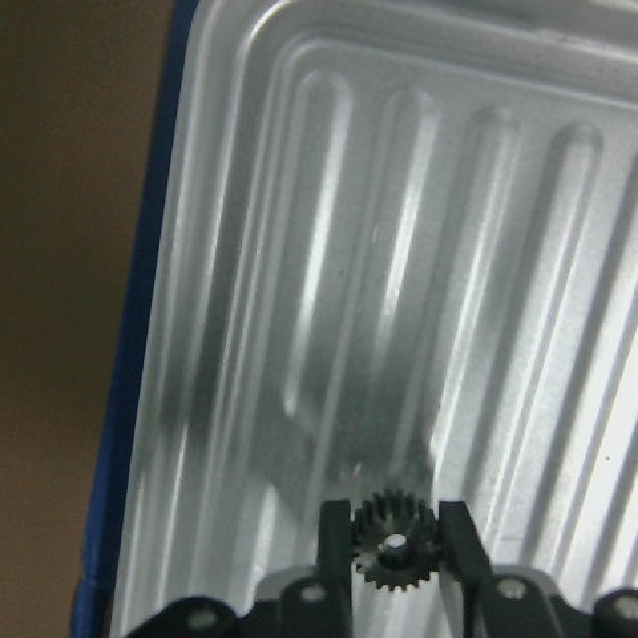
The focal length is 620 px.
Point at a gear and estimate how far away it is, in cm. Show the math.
Pixel: (394, 528)
Opposite edges: (392, 492), (398, 586)
Size in the image = sqrt((398 - 392)^2 + (586 - 492)^2) = 94 px
Physical size ≈ 2.2 cm
Depth = focal length * physical size / size in the image = 620 * 2.2 / 94 = 14.5 cm
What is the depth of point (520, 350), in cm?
15.6
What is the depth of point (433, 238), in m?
0.150
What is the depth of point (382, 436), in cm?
16.0
